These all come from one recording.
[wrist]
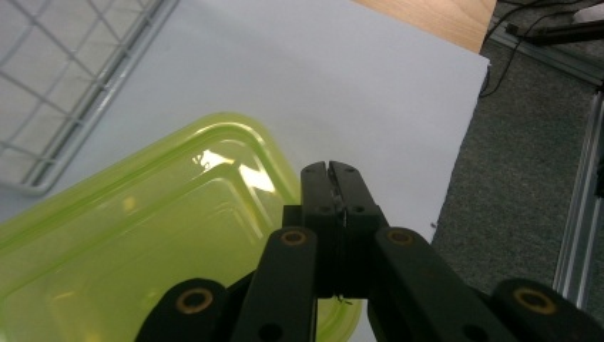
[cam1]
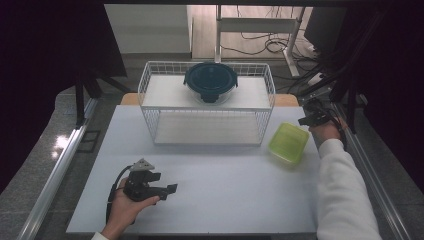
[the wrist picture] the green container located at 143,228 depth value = 0.16 m
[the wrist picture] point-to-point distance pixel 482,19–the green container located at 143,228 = 0.28 m
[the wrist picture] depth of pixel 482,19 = 0.24 m
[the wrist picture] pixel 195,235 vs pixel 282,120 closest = pixel 195,235
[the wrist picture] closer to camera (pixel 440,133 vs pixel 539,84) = pixel 440,133
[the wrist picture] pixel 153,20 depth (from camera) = 0.20 m
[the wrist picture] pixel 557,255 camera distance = 0.77 m
